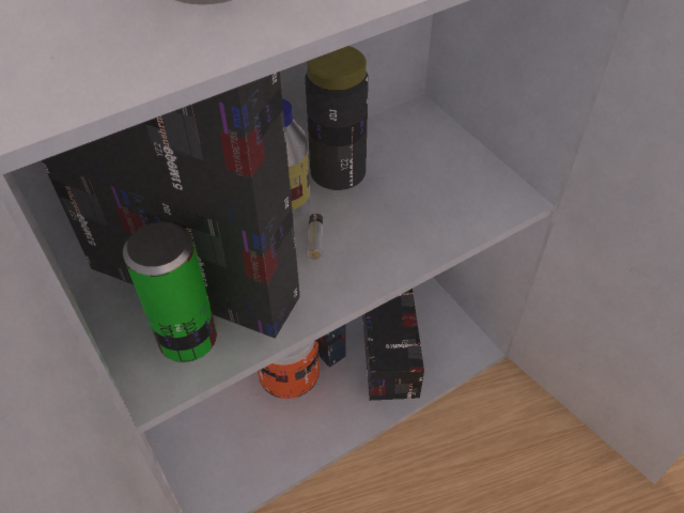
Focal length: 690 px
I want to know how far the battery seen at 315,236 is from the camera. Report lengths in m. I'd estimate 0.688 metres.
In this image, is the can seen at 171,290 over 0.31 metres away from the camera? yes
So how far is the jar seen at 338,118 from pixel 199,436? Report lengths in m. approx 0.465 metres
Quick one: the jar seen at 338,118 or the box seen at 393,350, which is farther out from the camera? The box, it's more distant.
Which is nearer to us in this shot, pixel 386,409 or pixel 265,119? Pixel 265,119 is closest.
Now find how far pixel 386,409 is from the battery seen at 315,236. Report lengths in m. They're about 0.326 metres apart.
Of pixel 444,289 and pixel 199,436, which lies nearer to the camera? I'd say pixel 199,436.
